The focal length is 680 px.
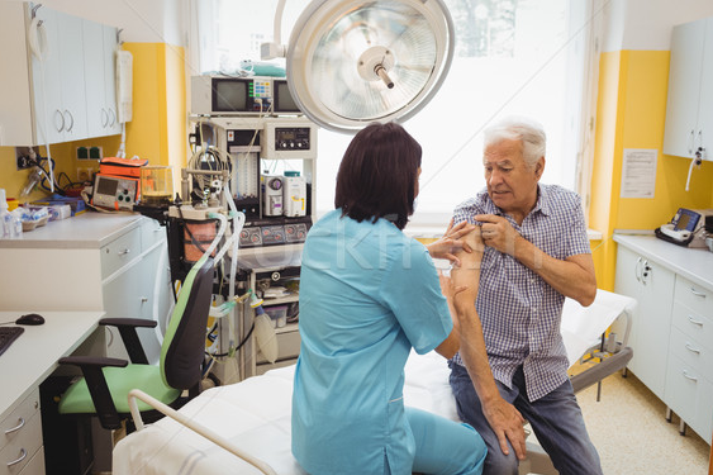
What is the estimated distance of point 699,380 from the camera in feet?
9.45

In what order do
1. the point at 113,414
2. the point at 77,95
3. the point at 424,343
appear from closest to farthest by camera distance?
the point at 424,343, the point at 113,414, the point at 77,95

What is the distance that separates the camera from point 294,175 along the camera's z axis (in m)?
3.22

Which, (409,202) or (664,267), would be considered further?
(664,267)

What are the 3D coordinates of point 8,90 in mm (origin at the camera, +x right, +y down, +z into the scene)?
(-1282, -541, 2538)

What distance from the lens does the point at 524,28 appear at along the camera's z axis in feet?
12.7

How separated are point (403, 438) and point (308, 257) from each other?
0.44 meters

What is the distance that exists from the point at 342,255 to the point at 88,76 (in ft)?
7.18

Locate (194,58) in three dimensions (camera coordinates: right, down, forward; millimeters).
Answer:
(-881, -971, 3738)

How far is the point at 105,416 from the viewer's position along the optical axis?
7.33 feet

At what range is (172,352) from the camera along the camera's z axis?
2.29m

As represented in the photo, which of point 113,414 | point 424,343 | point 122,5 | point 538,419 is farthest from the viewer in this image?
point 122,5

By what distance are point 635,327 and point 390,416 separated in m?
2.49

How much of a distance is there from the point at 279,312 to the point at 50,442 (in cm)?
106

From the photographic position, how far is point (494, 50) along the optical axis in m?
3.90

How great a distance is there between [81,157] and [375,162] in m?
2.65

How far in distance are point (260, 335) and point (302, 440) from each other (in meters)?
1.54

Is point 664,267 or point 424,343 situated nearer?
point 424,343

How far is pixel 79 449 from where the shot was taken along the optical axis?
2498 mm

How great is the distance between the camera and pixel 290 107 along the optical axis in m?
3.13

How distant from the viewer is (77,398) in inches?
91.2

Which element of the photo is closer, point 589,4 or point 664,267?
point 664,267

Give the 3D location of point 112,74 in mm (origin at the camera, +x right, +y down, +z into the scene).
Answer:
(-1208, -807, 3403)
